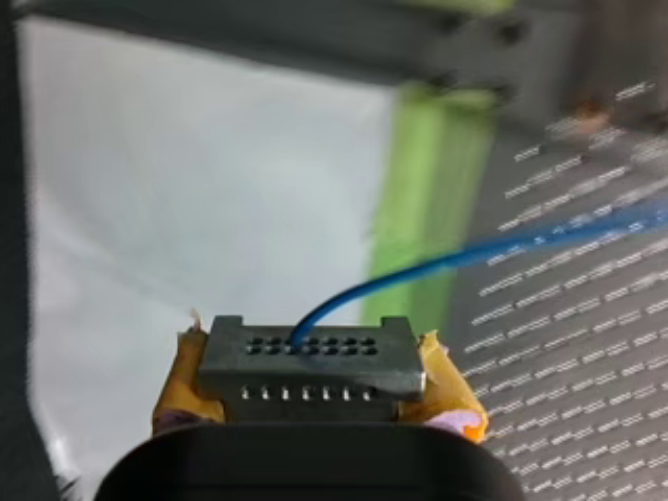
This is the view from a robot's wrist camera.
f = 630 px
Along the viewing direction, how far away is the spot at x=579, y=470? (in cm) No need to be exact.
=> Measured from the camera, the spot at x=579, y=470 is 38 cm away.
The spot at x=466, y=230 is how far from the camera? (in cm) No need to be exact.
=> Along the camera's viewing axis, the spot at x=466, y=230 is 35 cm out.
Distance of the spot at x=654, y=353 from the lens? (in cm) No need to be exact.
=> The camera sees the spot at x=654, y=353 at a depth of 34 cm.
